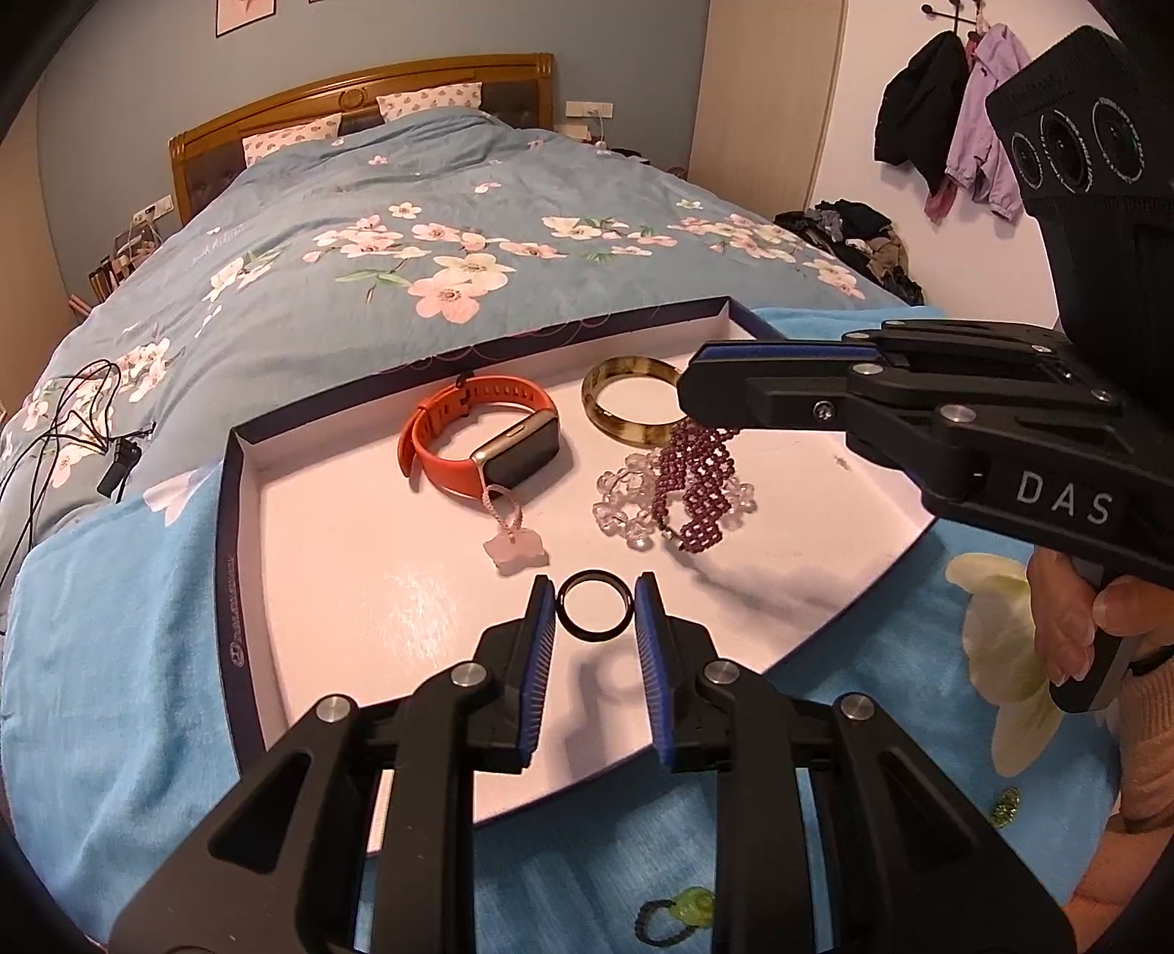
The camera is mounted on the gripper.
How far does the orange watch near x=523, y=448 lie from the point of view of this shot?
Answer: 7 in
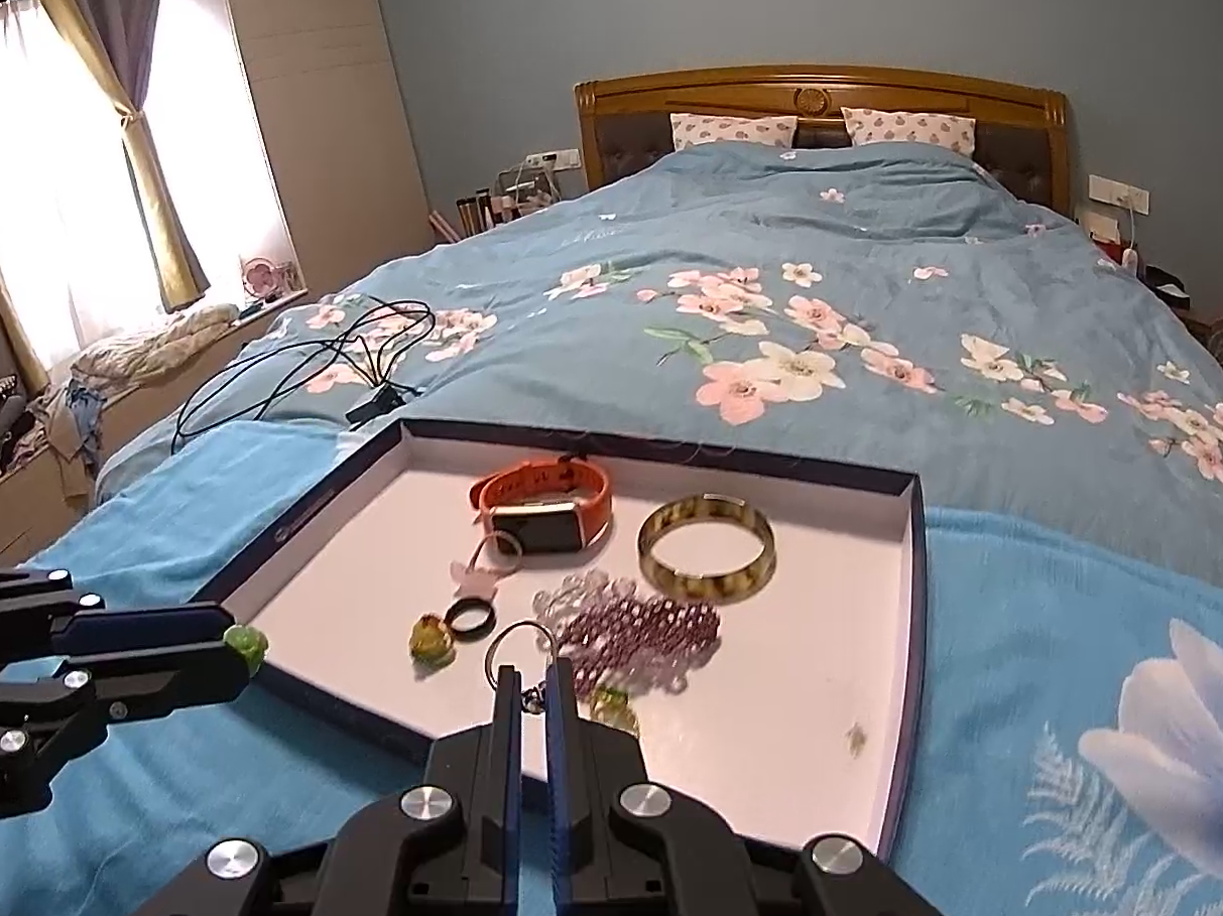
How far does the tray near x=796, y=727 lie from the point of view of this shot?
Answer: 8 in
